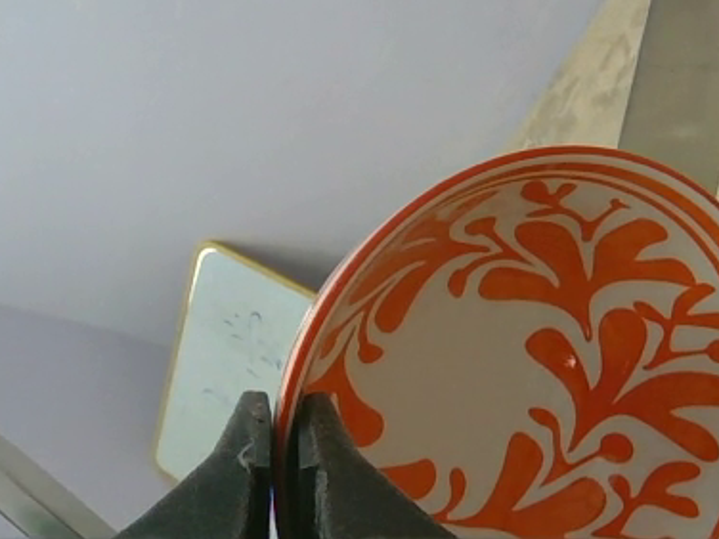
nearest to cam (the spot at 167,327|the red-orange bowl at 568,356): the red-orange bowl at 568,356
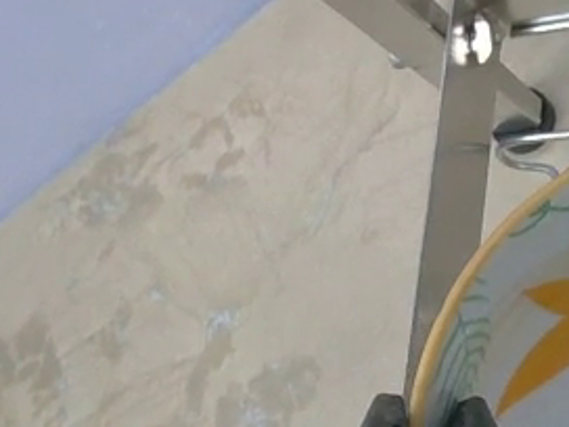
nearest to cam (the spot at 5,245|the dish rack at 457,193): the dish rack at 457,193
